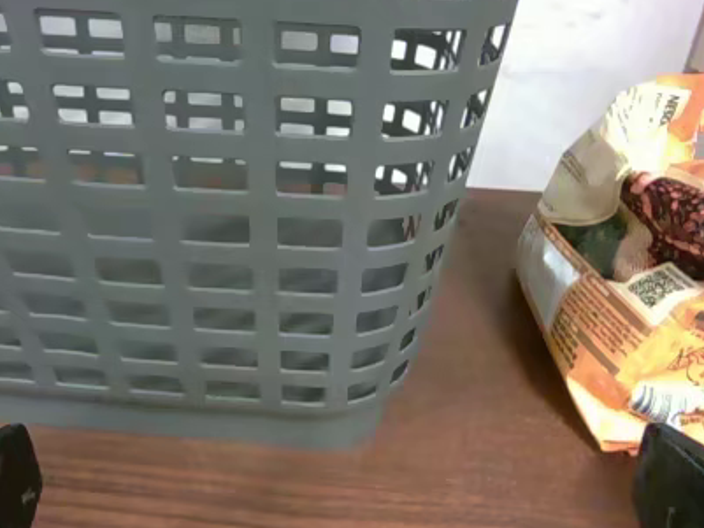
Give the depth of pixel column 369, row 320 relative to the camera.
251 mm
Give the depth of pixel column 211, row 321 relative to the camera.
248 mm
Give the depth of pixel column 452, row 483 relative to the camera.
294 mm
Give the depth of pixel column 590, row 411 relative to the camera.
319 mm
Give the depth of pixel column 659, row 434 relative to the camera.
87 mm
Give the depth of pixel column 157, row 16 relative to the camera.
165 mm
